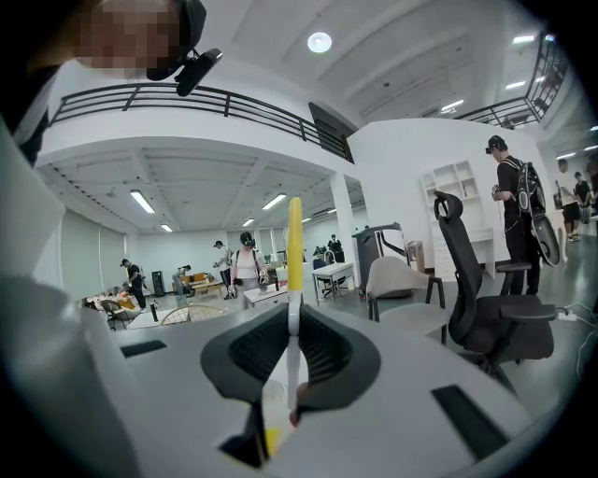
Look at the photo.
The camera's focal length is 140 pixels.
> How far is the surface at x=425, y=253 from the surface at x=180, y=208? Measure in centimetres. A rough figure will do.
626 cm.
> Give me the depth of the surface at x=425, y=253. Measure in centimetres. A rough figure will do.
217 cm.
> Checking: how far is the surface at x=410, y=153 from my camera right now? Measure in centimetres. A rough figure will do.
223 cm.
